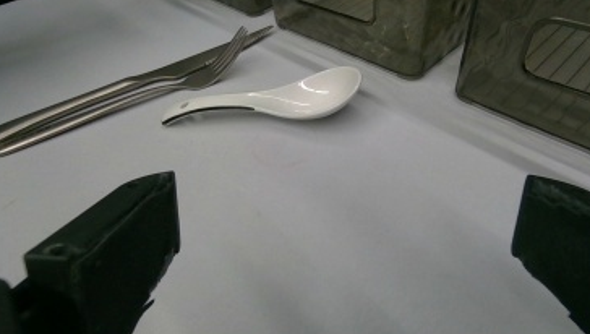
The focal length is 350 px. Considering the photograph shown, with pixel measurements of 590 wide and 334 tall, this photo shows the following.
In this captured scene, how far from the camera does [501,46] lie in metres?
0.18

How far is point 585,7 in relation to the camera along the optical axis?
14.1 cm

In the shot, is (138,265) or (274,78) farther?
(274,78)

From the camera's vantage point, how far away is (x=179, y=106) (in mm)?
236

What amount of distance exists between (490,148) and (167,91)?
220 millimetres

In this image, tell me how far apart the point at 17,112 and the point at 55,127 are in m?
0.06

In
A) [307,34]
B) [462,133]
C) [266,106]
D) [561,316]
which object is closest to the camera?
[561,316]

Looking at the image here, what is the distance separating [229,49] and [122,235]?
0.753 feet

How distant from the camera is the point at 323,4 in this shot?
0.834ft

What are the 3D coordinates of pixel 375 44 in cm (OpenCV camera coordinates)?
(5.5, -8.3, 23.5)

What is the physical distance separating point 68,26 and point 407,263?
411mm

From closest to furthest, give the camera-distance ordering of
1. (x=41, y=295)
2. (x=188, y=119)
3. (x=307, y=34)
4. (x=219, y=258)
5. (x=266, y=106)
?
(x=41, y=295) < (x=219, y=258) < (x=266, y=106) < (x=188, y=119) < (x=307, y=34)

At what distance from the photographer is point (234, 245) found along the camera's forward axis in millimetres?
169

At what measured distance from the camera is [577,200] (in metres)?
0.07

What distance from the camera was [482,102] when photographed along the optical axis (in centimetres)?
20.2

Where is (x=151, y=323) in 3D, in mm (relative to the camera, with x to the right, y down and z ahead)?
(-60, 65, 150)

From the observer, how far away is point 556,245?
0.07 m

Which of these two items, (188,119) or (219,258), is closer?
(219,258)

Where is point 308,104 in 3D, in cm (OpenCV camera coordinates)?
(0.9, -3.9, 21.8)

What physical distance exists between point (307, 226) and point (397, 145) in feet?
0.23

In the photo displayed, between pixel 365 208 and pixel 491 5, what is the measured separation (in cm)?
11.9

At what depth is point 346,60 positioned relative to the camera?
10.20 inches
